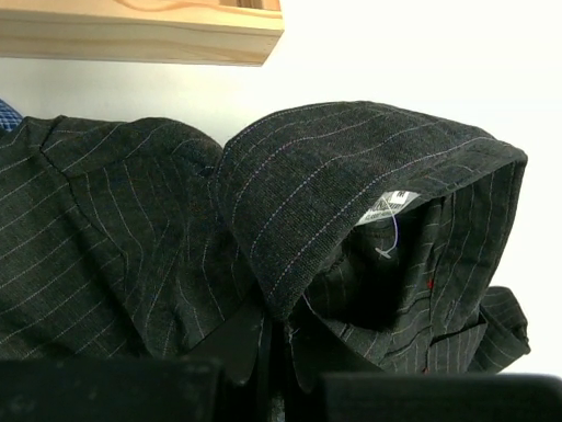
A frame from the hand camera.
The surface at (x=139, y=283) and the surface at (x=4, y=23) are 187 mm apart.
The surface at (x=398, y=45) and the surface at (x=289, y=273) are 412 mm apart.
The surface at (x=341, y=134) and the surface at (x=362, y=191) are 30 mm apart.
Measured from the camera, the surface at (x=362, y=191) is 110 mm away.
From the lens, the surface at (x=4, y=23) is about 269 mm away.
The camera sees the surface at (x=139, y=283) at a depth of 238 mm.
